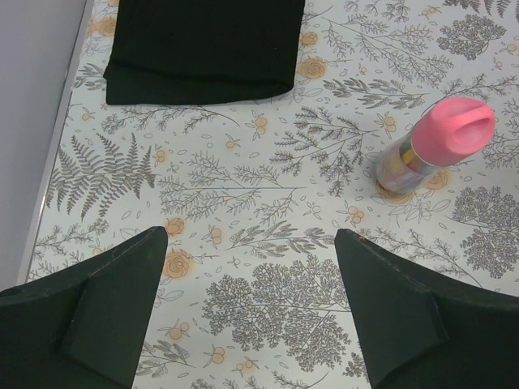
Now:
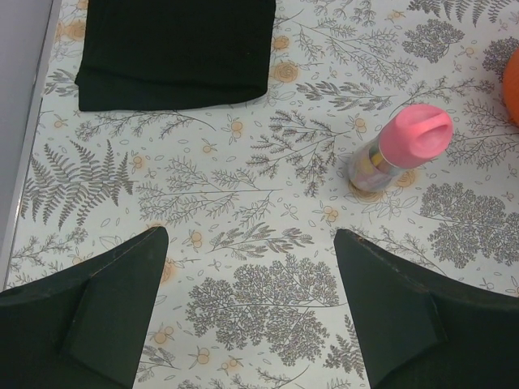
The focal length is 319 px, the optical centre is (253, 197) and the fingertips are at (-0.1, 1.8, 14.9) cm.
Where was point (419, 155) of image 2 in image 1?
[456, 151]
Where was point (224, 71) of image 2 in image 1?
[250, 66]
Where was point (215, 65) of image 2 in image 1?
[241, 60]
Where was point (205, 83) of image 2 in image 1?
[231, 78]
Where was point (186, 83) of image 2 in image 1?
[212, 78]
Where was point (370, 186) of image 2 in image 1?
[399, 187]
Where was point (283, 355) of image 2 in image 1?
[301, 359]
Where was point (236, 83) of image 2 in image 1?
[262, 79]
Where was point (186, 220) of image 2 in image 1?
[207, 215]
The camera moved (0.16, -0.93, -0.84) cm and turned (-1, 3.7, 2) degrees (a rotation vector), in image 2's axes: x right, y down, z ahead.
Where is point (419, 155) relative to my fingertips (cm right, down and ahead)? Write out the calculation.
In image 1: (456, 151)
Lens distortion: small, but the point shifts too little to triangulate reliably
Estimated depth ~ 22.4 cm
Right of the camera ~ 11.8 cm
Down from the camera ~ -3.0 cm
Offset = (right, down, depth) - fingertips = (11.8, -3.0, 22.4) - (-0.1, 1.8, 14.9) = (11.9, -4.8, 7.5) cm
Between the fingers? no
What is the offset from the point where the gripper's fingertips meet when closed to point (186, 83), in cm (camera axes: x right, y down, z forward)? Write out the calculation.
In image 1: (212, 78)
Lens distortion: small
Without the rotation = (212, 78) rotated by (1, -3.7, -2) degrees = (186, 72)
Shift in y = 72 - 83 = -11 px
Pixels from centre = 72 - 197 = -125 px
Depth = (focal length * move down - pixels from centre * move ahead) / shift = (319 * (-0.93) - (-125) * (-0.84)) / (-11) = (-296.67 - 105) / (-11) = -401.67 / (-11) = 36.5 cm
Right of the camera = (x - centre x) * depth / focal length = (186 - 253) * 36.5 / 319 = -7.7 cm
Down from the camera = (y - centre y) * depth / focal length = (83 - 197) * 36.5 / 319 = -13.0 cm
Offset = (right, down, depth) - fingertips = (-7.7, -13.0, 36.5) - (-0.1, 1.8, 14.9) = (-7.6, -14.8, 21.6) cm
Between the fingers? no
